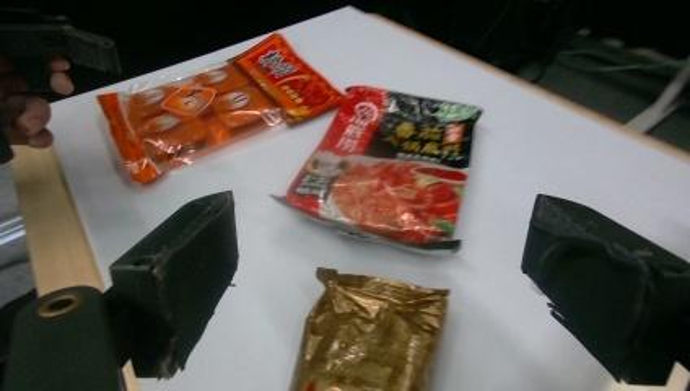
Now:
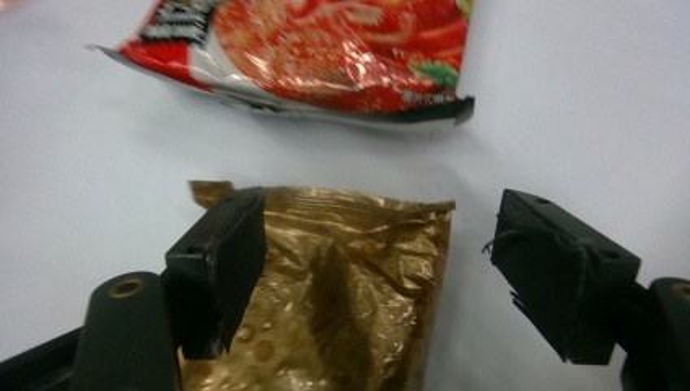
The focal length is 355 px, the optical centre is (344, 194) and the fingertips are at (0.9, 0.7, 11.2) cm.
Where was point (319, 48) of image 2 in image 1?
[385, 208]
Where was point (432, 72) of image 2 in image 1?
[440, 225]
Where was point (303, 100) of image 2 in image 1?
[375, 232]
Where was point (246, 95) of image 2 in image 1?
[345, 226]
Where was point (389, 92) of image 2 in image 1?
[418, 233]
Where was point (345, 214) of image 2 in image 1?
[394, 292]
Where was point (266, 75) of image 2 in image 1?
[357, 218]
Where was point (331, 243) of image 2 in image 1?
[387, 306]
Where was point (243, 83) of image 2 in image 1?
[345, 221]
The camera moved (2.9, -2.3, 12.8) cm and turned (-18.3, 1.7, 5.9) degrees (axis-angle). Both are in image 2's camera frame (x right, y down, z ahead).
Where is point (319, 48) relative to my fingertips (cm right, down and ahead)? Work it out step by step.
In image 1: (385, 208)
Lens distortion: small
With the camera's turn undone = (385, 208) rotated by (18.3, -1.7, -5.9) degrees = (371, 88)
Parallax in x = 371 - 319 = 52 px
Pixels from centre = 371 - 344 = 27 px
Depth = (focal length × move right - pixels from centre × move ahead) / parallax = (355 × 2.9 - 27 × 12.8) / 52 = (1029.5 - 345.6) / 52 = 683.9 / 52 = 13.2 cm
Right of the camera = (x - centre x) × depth / focal length = (319 - 344) × 13.2 / 355 = -0.9 cm
Down from the camera = (y - centre y) × depth / focal length = (48 - 194) × 13.2 / 355 = -5.4 cm
From the fingertips = (right, down, depth) - fingertips = (-0.9, -5.4, 13.2) - (0.9, 0.7, 11.2) = (-1.8, -6.1, 2.0) cm
Between the fingers? no
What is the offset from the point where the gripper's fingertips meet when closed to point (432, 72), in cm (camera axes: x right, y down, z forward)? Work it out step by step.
In image 1: (440, 225)
Lens distortion: small
With the camera's turn undone = (440, 225) rotated by (18.3, -1.7, -5.9) degrees = (428, 101)
Parallax in y = 101 - 72 = 29 px
Pixels from centre = 101 - 194 = -93 px
Depth = (focal length × move down - pixels from centre × move ahead) / parallax = (355 × (-2.3) - (-93) × 12.8) / 29 = (-816.5 - (-1190.4)) / 29 = 373.9 / 29 = 12.9 cm
Right of the camera = (x - centre x) × depth / focal length = (432 - 344) × 12.9 / 355 = 3.2 cm
Down from the camera = (y - centre y) × depth / focal length = (72 - 194) × 12.9 / 355 = -4.4 cm
From the fingertips = (right, down, depth) - fingertips = (3.2, -4.4, 12.9) - (0.9, 0.7, 11.2) = (2.3, -5.1, 1.7) cm
Between the fingers? no
